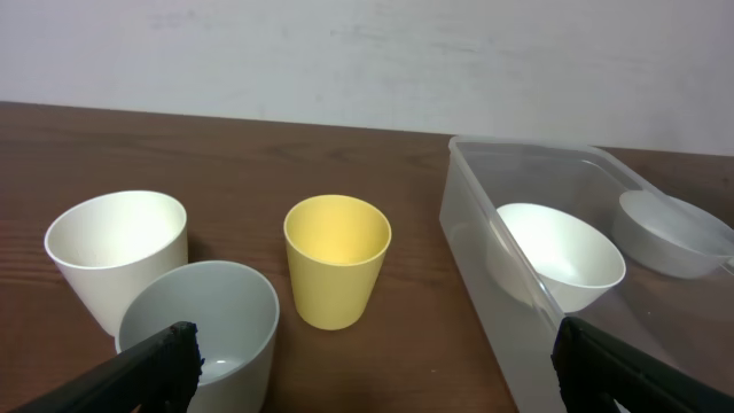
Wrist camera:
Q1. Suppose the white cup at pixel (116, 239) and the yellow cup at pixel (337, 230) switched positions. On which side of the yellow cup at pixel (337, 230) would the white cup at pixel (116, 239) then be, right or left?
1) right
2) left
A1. 1

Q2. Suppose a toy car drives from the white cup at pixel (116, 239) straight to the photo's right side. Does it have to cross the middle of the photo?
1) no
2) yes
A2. 2

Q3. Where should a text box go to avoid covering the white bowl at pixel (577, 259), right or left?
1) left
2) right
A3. 1

